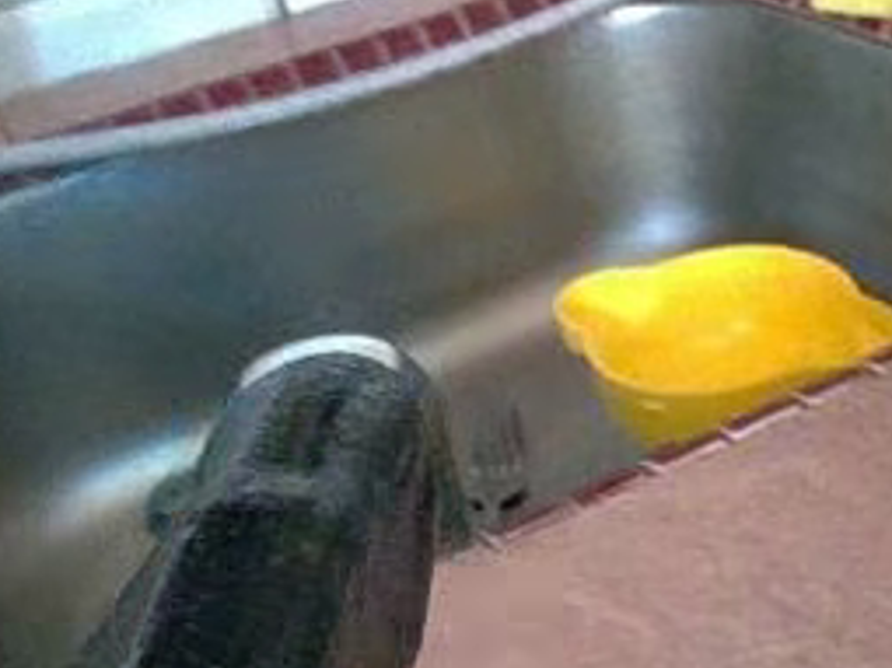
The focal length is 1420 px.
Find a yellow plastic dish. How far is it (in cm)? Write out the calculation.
Location: (690, 340)
Edge pixels: (600, 375), (839, 267)
Size in pixels = √((839 − 600)² + (375 − 267)²) = 262 px
True size ≈ 10.5 cm
Depth = focal length × true size / size in pixels = 1420 × 10.5 / 262 = 56.9 cm
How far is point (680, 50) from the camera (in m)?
0.61
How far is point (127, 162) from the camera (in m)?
0.54
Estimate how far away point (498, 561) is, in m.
0.28
